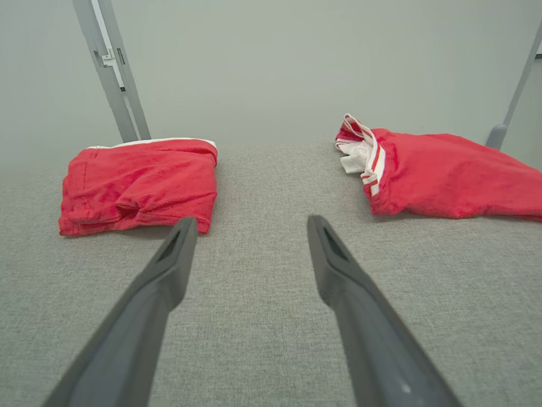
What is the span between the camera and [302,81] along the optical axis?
2.259 feet

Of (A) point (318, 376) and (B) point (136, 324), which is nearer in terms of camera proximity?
(B) point (136, 324)

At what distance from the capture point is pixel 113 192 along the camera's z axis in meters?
0.250

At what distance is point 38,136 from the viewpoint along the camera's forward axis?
0.695 m

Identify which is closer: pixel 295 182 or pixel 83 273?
pixel 83 273

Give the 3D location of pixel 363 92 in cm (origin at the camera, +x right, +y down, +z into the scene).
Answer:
(22.8, -27.4, 71.6)

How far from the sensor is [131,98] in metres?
0.677

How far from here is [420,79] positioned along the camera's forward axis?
0.709m

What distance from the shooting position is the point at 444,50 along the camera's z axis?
0.674 m

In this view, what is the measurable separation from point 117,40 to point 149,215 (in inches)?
23.10

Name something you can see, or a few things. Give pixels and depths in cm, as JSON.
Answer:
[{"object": "single slanted post", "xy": [523, 73], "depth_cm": 71.3}]

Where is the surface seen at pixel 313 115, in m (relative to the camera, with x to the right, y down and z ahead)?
(0.109, -0.227, 0.741)

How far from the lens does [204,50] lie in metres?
0.630

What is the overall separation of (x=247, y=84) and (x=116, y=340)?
702 mm

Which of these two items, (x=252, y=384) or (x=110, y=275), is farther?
(x=110, y=275)

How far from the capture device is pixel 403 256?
9.26 inches

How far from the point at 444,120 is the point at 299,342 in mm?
798

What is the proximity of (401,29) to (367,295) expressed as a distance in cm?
75.0
